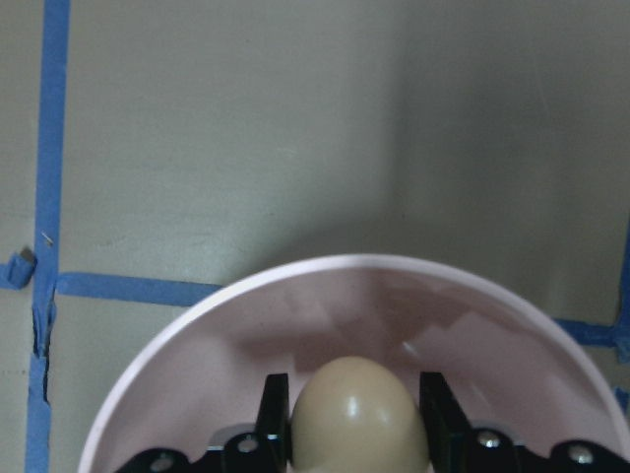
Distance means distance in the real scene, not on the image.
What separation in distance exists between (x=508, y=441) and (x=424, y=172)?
10.3 cm

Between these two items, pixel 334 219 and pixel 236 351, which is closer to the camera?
pixel 236 351

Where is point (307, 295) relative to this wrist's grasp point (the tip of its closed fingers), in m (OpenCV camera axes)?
(-0.016, -0.037, 0.001)

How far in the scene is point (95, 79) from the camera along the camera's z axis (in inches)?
6.92

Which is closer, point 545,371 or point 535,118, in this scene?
point 545,371

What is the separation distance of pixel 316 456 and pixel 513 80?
15.3 cm

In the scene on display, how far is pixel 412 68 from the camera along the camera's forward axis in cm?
17.7

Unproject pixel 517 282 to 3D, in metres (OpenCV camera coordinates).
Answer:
(0.081, 0.018, 0.185)

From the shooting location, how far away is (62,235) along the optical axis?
18.1 cm

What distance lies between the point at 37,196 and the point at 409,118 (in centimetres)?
15.0

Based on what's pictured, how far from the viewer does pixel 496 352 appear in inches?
6.40

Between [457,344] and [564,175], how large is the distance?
0.081 metres

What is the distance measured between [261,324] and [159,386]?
0.128 ft

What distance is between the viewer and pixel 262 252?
0.182m

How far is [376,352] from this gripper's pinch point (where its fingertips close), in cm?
2.4

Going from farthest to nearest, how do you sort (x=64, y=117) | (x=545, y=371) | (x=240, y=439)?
(x=64, y=117), (x=545, y=371), (x=240, y=439)

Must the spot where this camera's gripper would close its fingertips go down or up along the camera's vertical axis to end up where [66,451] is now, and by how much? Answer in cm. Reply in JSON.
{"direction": "down", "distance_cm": 3.1}

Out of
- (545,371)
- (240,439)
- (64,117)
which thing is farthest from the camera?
(64,117)

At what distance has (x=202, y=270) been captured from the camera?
0.183 metres

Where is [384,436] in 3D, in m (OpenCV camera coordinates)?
(0.019, 0.056, 0.128)

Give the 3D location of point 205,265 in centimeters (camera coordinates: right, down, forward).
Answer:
(-4.5, 1.1, 18.3)

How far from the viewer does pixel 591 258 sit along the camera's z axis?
7.26 inches

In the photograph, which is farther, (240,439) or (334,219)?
(334,219)

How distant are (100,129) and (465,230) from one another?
14.9 centimetres

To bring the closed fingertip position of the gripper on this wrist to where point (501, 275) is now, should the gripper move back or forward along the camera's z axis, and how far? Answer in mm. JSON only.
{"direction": "forward", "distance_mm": 24}

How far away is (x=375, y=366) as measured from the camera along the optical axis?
0.143 metres

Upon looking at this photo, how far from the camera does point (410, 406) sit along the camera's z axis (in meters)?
0.139
